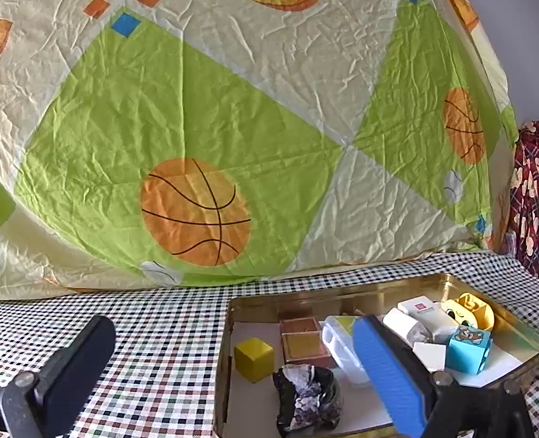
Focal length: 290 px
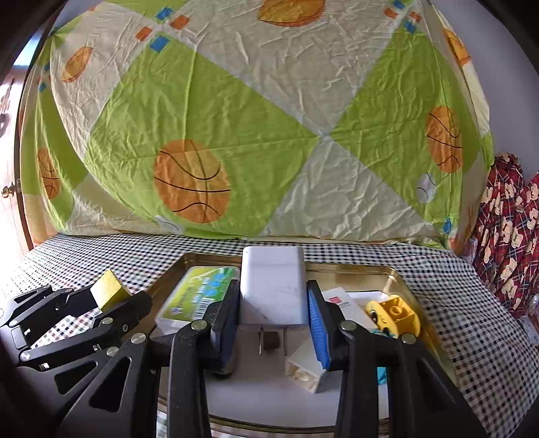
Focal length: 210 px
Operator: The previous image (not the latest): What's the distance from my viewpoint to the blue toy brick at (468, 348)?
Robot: 19.3 cm.
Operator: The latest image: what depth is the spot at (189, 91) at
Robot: It's 28.6 cm away.
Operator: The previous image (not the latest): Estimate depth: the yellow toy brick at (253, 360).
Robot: Close to 22.1 cm.
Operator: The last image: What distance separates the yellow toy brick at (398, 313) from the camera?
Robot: That's 16.4 cm.
